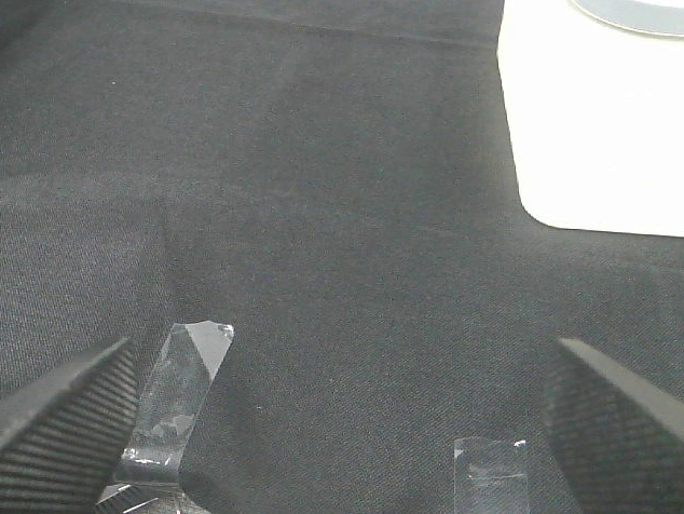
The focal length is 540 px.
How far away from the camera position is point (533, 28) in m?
0.469

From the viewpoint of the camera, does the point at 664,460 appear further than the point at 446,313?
No

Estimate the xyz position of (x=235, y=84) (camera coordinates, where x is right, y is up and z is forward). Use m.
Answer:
(-0.115, 0.186, 0.578)

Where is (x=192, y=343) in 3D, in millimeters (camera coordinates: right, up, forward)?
(-107, -62, 390)

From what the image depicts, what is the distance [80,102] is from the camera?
1.818 feet

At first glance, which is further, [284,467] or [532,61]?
[532,61]

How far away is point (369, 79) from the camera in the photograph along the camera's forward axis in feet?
1.936

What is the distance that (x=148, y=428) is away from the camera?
0.353 meters

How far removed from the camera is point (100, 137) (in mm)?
521

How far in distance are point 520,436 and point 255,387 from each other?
178 mm

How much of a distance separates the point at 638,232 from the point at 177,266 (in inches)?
15.19

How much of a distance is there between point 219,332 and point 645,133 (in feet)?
1.126

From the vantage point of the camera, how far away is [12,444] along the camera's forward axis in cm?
7.8

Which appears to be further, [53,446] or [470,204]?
[470,204]

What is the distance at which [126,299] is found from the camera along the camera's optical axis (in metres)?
0.412

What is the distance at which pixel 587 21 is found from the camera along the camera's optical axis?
372mm

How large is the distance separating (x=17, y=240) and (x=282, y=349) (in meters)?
0.242

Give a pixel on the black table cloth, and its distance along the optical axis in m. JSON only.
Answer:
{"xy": [320, 214], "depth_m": 0.469}
